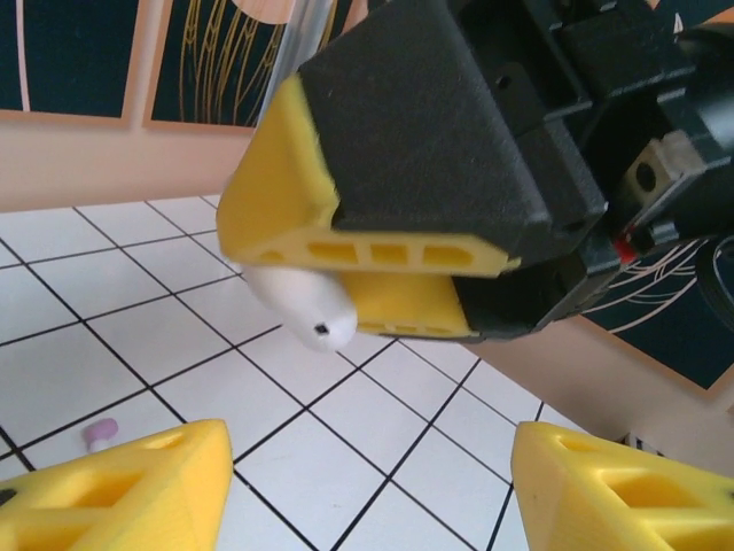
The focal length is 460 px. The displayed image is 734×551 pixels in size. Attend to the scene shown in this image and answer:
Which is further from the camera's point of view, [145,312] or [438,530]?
[145,312]

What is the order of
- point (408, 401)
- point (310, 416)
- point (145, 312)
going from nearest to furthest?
1. point (310, 416)
2. point (145, 312)
3. point (408, 401)

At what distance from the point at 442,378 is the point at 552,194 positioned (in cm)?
51.3

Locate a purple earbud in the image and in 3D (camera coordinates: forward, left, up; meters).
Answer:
(100, 433), at (0.322, 0.190, -0.111)

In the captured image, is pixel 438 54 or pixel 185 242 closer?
pixel 438 54

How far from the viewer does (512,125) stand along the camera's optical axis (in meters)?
0.09

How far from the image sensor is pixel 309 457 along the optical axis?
15.32 inches

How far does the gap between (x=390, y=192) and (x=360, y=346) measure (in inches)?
19.33

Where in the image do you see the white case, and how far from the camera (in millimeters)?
[301, 301], 112 millimeters

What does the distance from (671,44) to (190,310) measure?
0.48 meters

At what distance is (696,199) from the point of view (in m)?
0.10

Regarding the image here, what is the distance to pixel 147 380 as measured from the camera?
0.39 m

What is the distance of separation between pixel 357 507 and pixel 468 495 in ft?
0.39

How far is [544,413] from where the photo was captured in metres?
0.59

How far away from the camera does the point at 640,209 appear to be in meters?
0.10

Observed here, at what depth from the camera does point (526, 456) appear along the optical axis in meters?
0.08

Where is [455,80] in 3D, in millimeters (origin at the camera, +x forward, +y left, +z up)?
(84, -17, 37)

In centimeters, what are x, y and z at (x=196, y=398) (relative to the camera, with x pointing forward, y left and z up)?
(39.4, 14.7, -10.5)

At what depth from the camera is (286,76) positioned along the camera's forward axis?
2.464 feet
